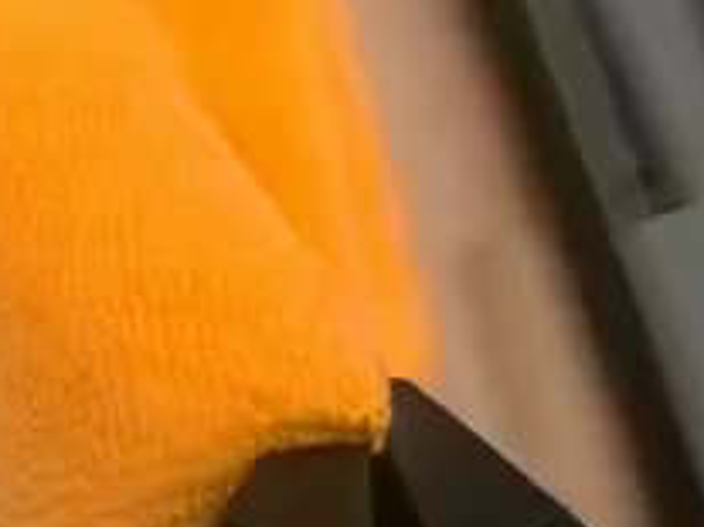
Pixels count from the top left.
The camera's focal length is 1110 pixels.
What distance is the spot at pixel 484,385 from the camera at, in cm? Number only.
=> 37.9
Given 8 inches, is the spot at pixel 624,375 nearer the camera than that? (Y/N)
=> N
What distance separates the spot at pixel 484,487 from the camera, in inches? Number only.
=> 3.2
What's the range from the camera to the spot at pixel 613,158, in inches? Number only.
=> 16.5
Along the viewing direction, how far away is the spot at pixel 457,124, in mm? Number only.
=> 405
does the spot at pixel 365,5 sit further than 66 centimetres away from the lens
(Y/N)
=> N
